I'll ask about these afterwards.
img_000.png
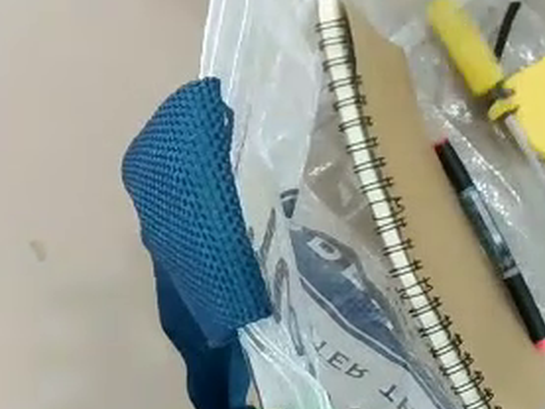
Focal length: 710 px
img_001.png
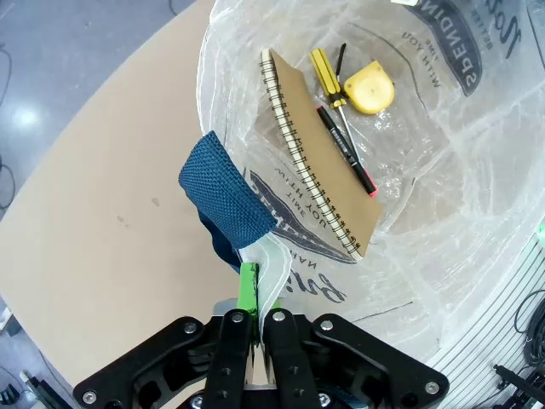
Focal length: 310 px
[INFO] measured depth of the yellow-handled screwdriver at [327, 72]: 32.4 centimeters
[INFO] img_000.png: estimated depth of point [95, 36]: 40.7 centimeters
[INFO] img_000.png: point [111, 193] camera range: 39.7 centimeters
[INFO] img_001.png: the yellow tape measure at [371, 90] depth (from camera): 33.2 centimeters
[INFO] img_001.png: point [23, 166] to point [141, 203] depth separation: 86.0 centimeters
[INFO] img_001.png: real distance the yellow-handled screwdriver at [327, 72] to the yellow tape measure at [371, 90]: 5.7 centimeters
